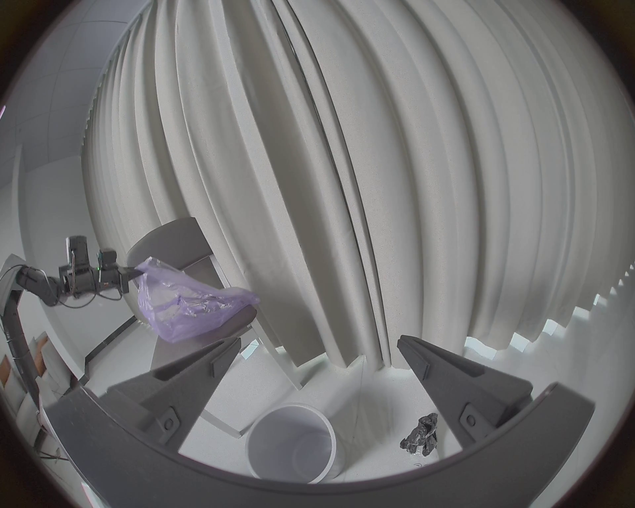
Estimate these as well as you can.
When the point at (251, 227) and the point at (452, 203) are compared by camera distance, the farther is the point at (251, 227).
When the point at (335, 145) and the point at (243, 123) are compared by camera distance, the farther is the point at (243, 123).
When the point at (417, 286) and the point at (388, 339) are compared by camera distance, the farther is the point at (388, 339).
